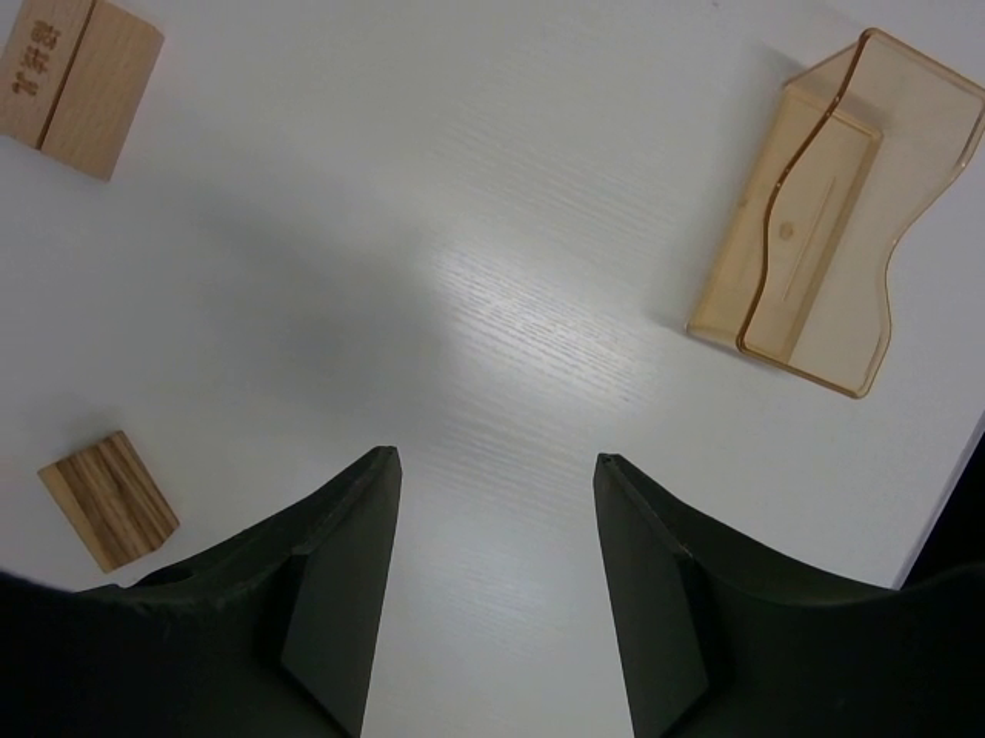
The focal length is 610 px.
Suppose you stand behind the camera facing the same way. Which shoulder, left or right, is the amber box at (808, 254) closer to?

right

Panning which way, right or left, would bring the striped block at (105, 500) through the centre of the view before it exits?

left

